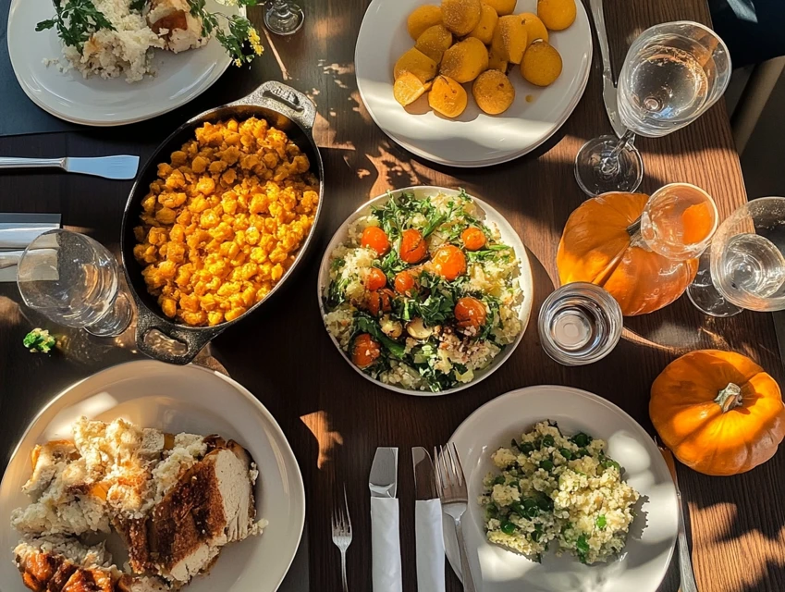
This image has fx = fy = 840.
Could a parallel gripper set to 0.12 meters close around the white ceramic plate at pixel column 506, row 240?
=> No
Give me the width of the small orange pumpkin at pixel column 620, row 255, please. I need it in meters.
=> About 0.139 meters
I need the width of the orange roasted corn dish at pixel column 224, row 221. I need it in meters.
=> About 0.173 meters
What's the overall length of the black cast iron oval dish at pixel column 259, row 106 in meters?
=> About 0.325 meters
